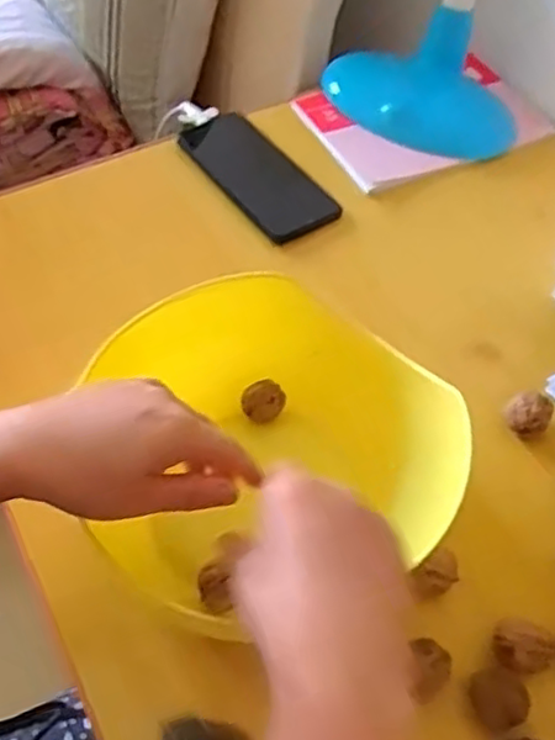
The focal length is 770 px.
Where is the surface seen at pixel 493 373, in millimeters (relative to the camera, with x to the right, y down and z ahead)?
(154, 2, 575)

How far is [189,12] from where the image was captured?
0.837m

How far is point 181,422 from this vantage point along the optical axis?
36.2 cm

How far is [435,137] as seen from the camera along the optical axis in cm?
74.2

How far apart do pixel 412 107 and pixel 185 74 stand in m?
0.296

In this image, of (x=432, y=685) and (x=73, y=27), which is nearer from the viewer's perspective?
(x=432, y=685)

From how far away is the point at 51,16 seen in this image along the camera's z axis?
0.881 metres

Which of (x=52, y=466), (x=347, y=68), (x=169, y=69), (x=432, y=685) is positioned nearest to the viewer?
(x=52, y=466)

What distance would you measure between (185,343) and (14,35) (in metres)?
0.546

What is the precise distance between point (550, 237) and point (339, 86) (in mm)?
250

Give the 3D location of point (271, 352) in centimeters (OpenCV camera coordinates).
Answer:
(-0.5, -1.2, 52.5)

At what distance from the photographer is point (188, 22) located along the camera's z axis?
33.28 inches

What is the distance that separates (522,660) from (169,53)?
2.303 feet

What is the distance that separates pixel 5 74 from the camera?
820mm

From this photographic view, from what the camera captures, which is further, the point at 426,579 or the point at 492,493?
the point at 492,493

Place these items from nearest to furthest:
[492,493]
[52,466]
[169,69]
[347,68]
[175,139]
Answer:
[52,466]
[492,493]
[175,139]
[347,68]
[169,69]

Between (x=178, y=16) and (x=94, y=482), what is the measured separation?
650 mm

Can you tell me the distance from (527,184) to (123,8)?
462 millimetres

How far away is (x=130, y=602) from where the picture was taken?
45.5 centimetres

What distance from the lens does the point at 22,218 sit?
636 mm

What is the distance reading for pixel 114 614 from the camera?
0.453 meters

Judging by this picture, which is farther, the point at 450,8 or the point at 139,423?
the point at 450,8

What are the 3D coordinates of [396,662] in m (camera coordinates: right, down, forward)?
(0.045, 0.115, 0.308)
